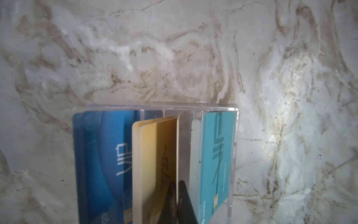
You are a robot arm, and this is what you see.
### Could you work out the distance between the golden-yellow card at (159,151) and the spot at (187,47)? A rough figure will do. Tell me briefly.
Estimated: 4 inches.

### Does the camera see the spot at (260,24) from a shorter distance than the golden-yellow card at (159,151)?
No.

### Please compare the spot at (271,49) and the spot at (28,156) and say which is nearer to the camera. Answer in a sentence.
The nearer one is the spot at (271,49).

### What's the spatial distance between the spot at (28,156) and the spot at (297,90)? A rough figure will do. Tell me briefly.
Somewhere around 12 inches.

### Depth to the spot at (305,184), please. A rough figure will do. Tell me briefly.
Depth: 5 inches.

### From where this photo was taken, how far away is the spot at (187,47)? A rough figure will do. Tell me briefly.
5 inches or so.

### Are the camera and the spot at (297,90) separated by more than 10 inches?
No.

